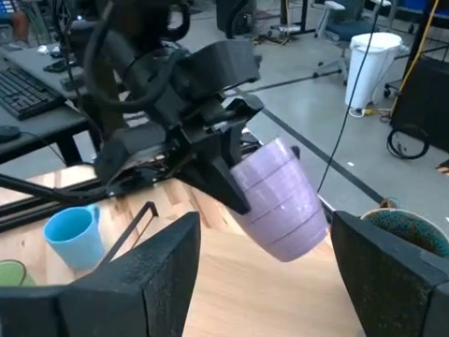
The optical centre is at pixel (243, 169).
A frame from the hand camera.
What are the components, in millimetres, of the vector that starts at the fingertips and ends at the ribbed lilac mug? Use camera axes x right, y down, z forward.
(29, 30, 164)
